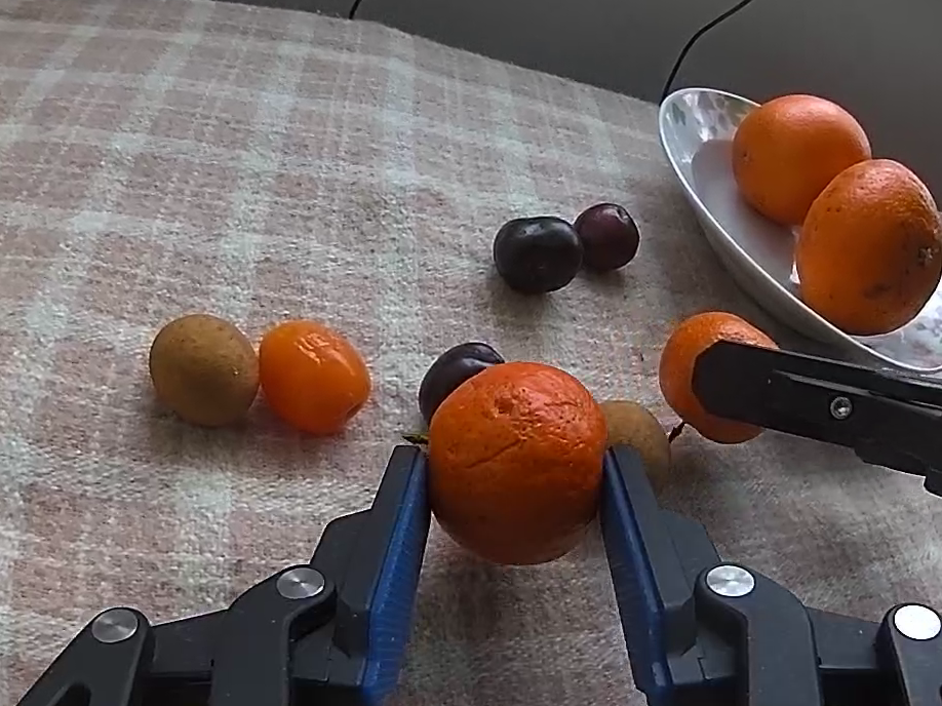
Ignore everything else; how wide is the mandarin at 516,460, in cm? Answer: The real width of the mandarin at 516,460 is roughly 3.2cm.
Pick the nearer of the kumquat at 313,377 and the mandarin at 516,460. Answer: Looking at the kumquat at 313,377 and the mandarin at 516,460, what sits nearer the lens is the mandarin.
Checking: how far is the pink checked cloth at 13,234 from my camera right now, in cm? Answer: The distance from the camera to the pink checked cloth at 13,234 is 13.9cm.
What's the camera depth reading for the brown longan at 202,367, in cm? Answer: From the look of it, the brown longan at 202,367 is 12.4cm from the camera.
